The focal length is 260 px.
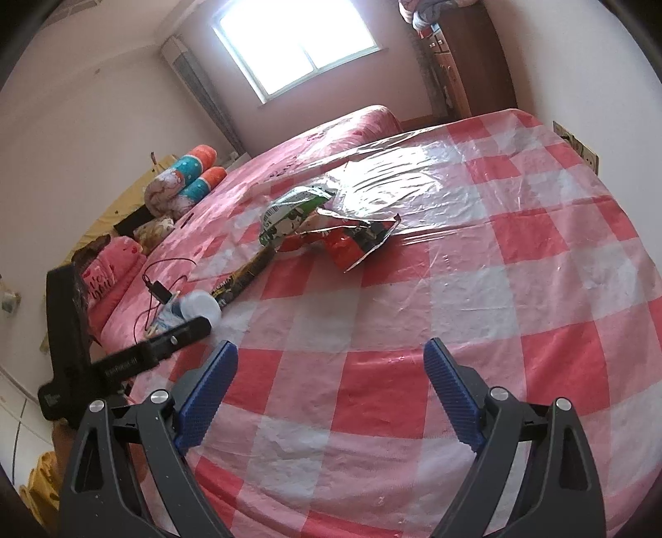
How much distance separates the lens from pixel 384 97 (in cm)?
201.7

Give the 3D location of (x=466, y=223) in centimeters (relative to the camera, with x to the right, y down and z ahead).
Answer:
(11.4, -4.3, 19.4)

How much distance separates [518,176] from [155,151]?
2978 mm

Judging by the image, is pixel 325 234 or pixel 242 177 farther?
pixel 242 177

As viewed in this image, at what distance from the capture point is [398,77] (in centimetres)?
181.2

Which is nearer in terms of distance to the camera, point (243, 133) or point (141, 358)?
point (141, 358)

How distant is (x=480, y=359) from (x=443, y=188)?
183mm

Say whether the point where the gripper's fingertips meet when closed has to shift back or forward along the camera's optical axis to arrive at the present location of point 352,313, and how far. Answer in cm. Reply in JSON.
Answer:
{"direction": "forward", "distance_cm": 6.1}

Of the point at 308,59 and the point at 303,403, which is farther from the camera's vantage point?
the point at 308,59

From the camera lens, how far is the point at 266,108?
2363 millimetres

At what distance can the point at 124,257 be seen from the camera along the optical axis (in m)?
1.297

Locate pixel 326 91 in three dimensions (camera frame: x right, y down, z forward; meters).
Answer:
(-0.071, -1.847, 2.107)

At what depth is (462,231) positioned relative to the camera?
0.190m

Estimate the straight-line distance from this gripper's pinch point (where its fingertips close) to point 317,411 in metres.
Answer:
0.058

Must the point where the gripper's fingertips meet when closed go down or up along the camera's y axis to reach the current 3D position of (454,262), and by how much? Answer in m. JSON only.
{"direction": "up", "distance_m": 0.045}

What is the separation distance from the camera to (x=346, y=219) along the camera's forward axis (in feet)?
0.754

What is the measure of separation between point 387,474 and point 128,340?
0.973m

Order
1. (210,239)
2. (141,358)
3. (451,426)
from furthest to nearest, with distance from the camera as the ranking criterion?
(210,239) → (141,358) → (451,426)

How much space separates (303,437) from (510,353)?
0.445 feet

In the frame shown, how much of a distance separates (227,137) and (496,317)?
3.300 meters

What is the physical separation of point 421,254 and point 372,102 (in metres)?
2.541

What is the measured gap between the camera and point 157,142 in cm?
198.7

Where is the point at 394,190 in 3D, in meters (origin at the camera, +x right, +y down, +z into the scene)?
(0.071, -0.097, 0.278)

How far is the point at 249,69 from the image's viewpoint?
6.791 feet

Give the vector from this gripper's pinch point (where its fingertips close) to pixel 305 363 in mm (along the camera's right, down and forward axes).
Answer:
(-22, 30, 50)

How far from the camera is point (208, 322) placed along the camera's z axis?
194 mm

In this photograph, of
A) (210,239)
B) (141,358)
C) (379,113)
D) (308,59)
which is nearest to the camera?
(141,358)
